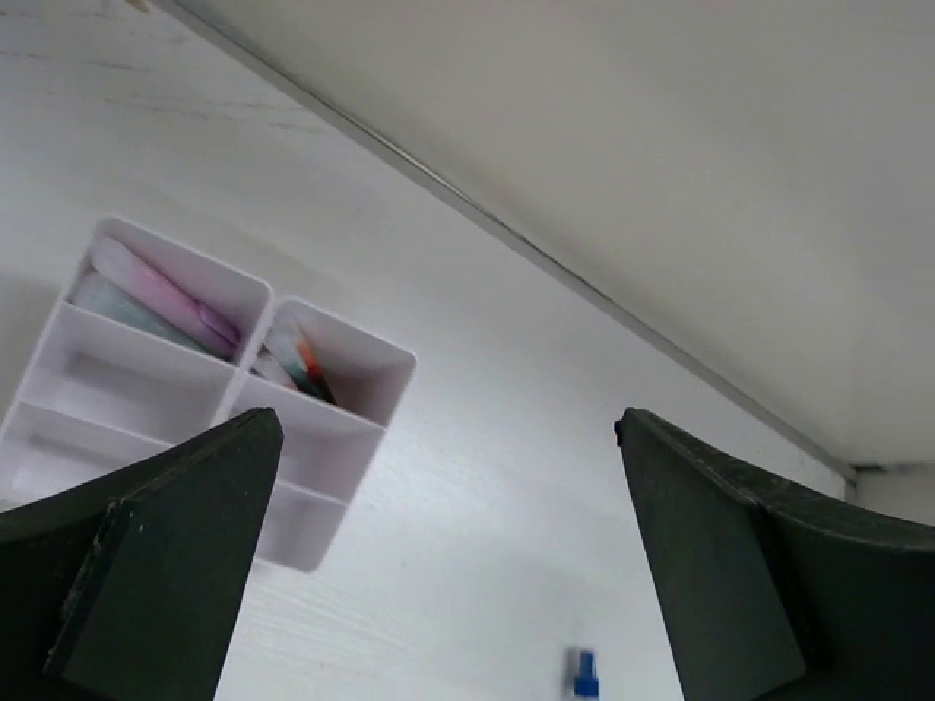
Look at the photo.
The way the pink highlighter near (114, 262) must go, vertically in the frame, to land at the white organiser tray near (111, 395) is down.
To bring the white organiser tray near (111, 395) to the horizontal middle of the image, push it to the right.
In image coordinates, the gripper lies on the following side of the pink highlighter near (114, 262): right.
